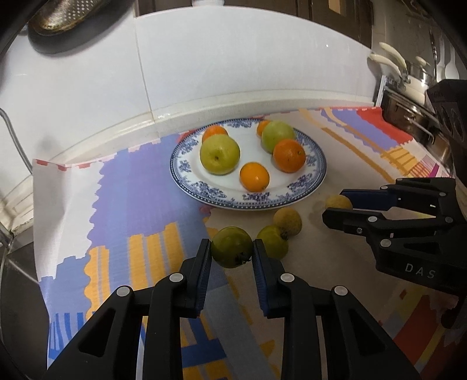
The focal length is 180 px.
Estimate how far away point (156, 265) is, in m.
0.146
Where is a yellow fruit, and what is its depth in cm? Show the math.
Pixel: (287, 219)
Edge pixels: (278, 210), (300, 232)
Size in pixels = √((300 − 278)² + (232 − 210)²) = 31 px
True size ≈ 2.8 cm
Depth = focal length × true size ÷ size in pixels = 180 × 2.8 ÷ 31 = 16.3 cm
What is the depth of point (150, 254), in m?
0.154
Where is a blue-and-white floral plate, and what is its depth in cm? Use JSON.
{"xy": [224, 191], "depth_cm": 19.3}
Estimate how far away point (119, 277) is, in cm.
13.5
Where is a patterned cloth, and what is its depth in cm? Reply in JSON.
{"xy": [114, 219], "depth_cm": 18.5}
